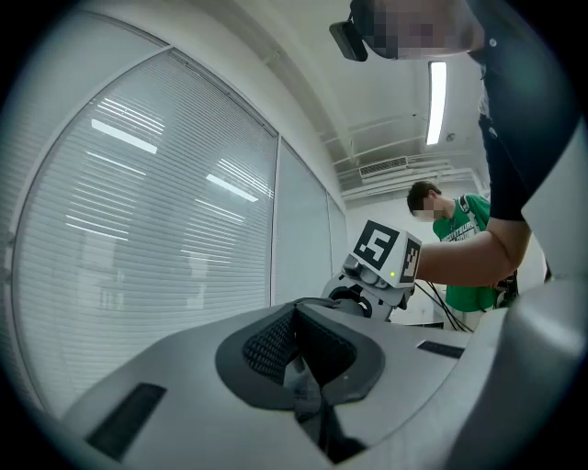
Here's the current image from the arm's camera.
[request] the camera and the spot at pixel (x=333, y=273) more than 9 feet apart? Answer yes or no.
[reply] No
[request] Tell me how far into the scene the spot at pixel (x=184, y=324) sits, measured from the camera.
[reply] 1.2 feet
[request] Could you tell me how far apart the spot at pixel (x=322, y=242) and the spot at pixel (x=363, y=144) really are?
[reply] 6.8 feet
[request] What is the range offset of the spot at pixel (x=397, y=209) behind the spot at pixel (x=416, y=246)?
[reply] 7.4 feet
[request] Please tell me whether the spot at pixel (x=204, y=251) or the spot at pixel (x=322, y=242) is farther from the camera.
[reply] The spot at pixel (x=322, y=242)
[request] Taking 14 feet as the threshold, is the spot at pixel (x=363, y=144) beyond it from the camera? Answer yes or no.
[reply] No
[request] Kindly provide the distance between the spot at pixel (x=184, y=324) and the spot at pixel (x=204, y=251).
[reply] 1.0 feet
